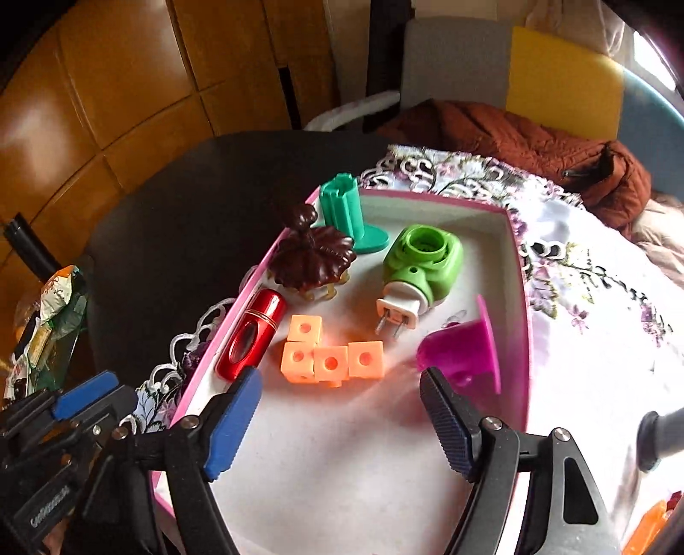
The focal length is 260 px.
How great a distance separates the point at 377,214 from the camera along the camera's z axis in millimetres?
240

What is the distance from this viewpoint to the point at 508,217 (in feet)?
0.606

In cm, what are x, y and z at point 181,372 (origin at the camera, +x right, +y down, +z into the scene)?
(-12.8, 6.0, 17.8)

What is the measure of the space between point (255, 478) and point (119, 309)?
26.9 centimetres

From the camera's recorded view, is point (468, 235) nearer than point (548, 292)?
No

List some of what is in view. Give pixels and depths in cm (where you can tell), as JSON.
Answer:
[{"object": "lace-edged floral cloth", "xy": [599, 299]}, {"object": "rust-brown quilted jacket", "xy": [534, 141], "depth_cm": 41.4}]

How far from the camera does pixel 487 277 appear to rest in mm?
186

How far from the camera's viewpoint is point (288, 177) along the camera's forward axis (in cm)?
34.1

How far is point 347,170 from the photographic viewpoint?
32.5 centimetres

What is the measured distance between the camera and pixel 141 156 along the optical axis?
1.844 feet

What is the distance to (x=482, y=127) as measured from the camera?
0.446m

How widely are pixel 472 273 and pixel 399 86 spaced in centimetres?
93.8

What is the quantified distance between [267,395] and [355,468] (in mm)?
73

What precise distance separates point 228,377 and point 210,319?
0.080m

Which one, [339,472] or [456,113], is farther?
[456,113]

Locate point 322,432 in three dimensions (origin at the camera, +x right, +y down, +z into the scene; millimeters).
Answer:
(-10, 79, 141)

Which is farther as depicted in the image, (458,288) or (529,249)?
(529,249)

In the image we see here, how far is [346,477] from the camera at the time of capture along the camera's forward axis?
0.122 metres
